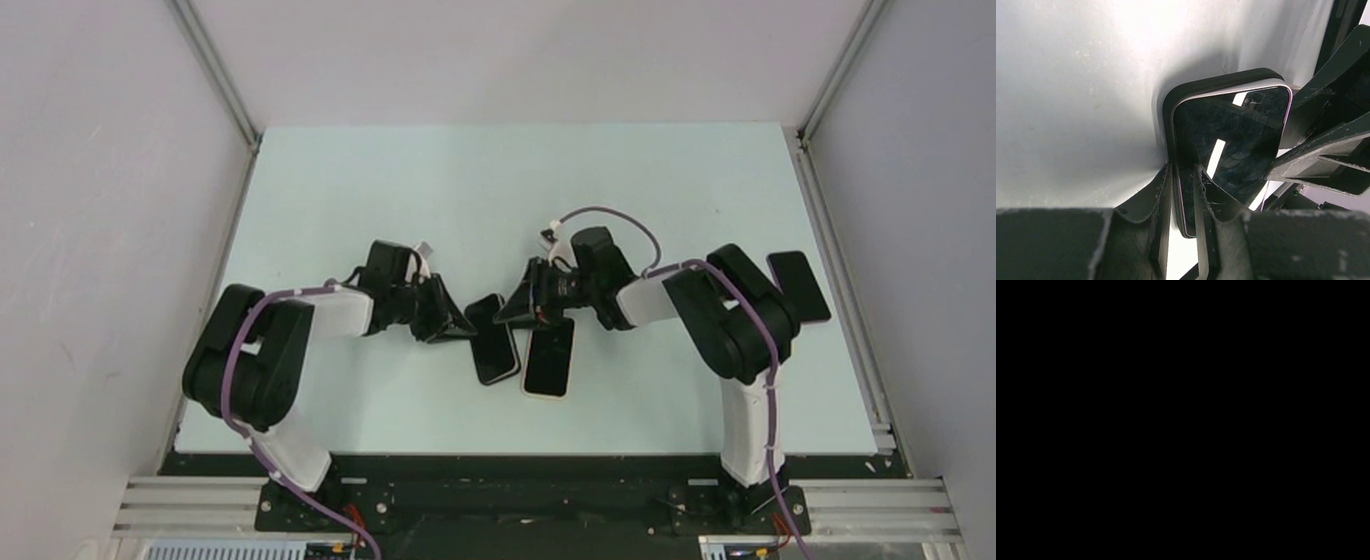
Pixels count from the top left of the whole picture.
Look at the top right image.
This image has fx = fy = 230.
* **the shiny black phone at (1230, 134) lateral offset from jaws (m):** right: 0.03
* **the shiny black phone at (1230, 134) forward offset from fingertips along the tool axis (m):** 0.01
